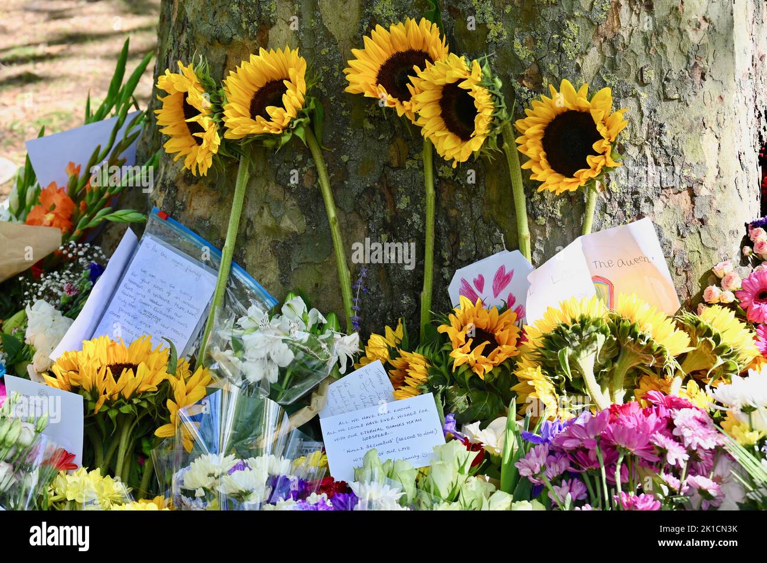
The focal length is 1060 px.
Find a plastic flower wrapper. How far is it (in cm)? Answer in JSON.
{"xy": [239, 455], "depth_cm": 121.3}
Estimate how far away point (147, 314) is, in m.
1.501
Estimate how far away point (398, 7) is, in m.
1.428
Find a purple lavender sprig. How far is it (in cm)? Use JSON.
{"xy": [357, 297], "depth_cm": 147.9}
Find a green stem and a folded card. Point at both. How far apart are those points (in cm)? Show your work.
Green stem: pixel (226, 251), depth ≈ 147.1 cm
Folded card: pixel (605, 270), depth ≈ 138.0 cm
Difference across the image ≈ 50.7 cm
Depth difference = 147.1 - 138.0 = 9.1 cm
Straight-line distance = √(difference across the image² + depth difference²) = √(50.7² + 9.1²) = 51.5 cm
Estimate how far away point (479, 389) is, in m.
1.343
